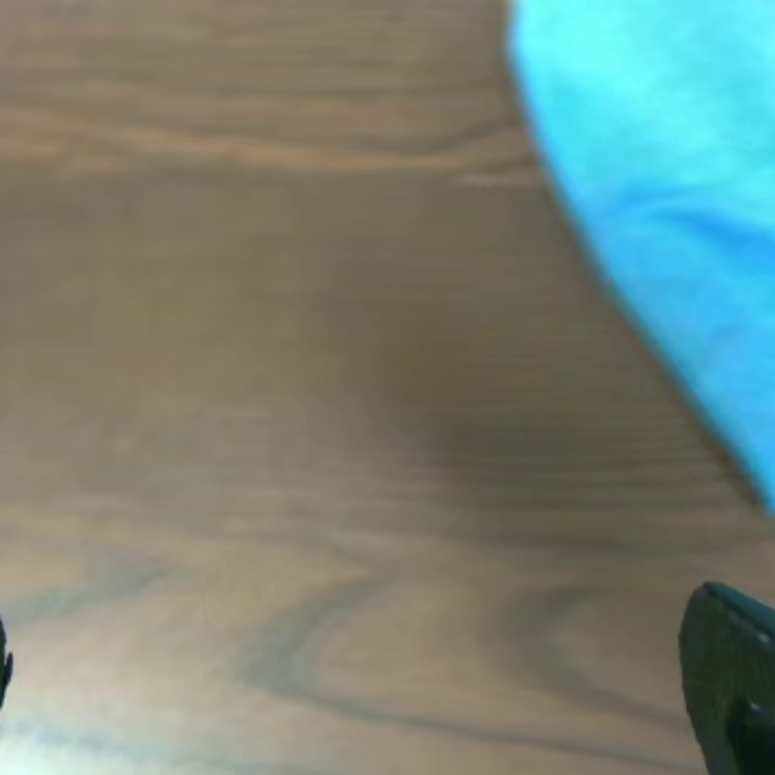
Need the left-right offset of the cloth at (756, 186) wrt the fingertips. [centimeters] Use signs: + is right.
18.6
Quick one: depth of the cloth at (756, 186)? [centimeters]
30.5
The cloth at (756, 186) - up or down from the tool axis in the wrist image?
up
